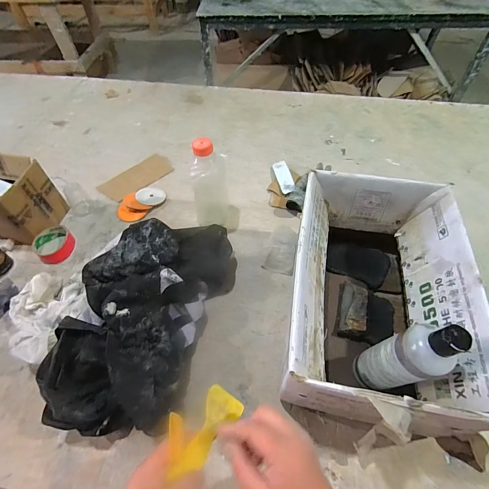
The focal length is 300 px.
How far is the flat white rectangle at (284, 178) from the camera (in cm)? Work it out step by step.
Opposite edges: (277, 162), (290, 192)
Physical size ≈ 9.1 cm
Size in pixels = √((290 - 277)² + (192 - 162)²) = 33 px
Depth = focal length · physical size / size in pixels = 300 · 9.1 / 33 = 82.7 cm
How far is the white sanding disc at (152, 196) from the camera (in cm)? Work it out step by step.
Opposite edges: (135, 194), (166, 199)
Physical size ≈ 8.5 cm
Size in pixels = √((166 - 135)² + (199 - 194)²) = 31 px
Depth = focal length · physical size / size in pixels = 300 · 8.5 / 31 = 82.3 cm
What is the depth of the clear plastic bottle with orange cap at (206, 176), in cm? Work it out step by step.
Opposite edges: (203, 137), (213, 224)
Physical size ≈ 19.7 cm
Size in pixels = √((213 - 203)² + (224 - 137)²) = 88 px
Depth = focal length · physical size / size in pixels = 300 · 19.7 / 88 = 67.2 cm
